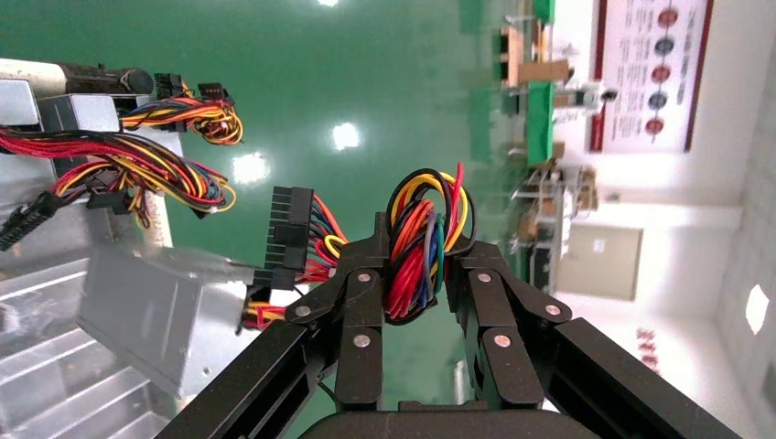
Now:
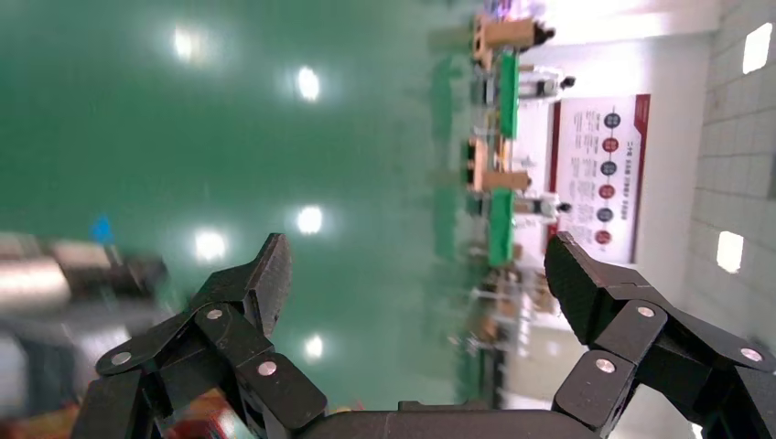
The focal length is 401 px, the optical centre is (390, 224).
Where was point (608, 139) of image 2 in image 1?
[665, 12]
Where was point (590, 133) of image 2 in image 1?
[644, 8]
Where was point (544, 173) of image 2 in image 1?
[589, 60]
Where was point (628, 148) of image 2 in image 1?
[688, 20]
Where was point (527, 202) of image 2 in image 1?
[568, 94]
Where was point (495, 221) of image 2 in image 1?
[533, 118]
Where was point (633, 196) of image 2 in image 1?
[692, 76]
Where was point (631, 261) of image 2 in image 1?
[685, 149]
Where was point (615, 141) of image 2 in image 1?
[673, 13]
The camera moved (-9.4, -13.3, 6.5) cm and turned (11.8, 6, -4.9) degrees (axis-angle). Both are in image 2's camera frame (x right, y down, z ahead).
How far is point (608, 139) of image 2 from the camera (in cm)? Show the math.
In image 1: (665, 12)
Lens distortion: small
With the camera's turn undone = (665, 12) rotated by (-11.8, -6, 4.9) degrees = (602, 136)
Parallax in x = 602 - 608 = -6 px, too small to triangulate
Depth by eye ~ 1021.2 cm
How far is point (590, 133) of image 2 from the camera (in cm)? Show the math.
In image 1: (644, 8)
Lens distortion: small
With the camera's turn undone = (644, 8) rotated by (-11.8, -6, 4.9) degrees = (584, 131)
Parallax in x = 584 - 590 = -6 px, too small to triangulate
Depth by eye ~ 1035.2 cm
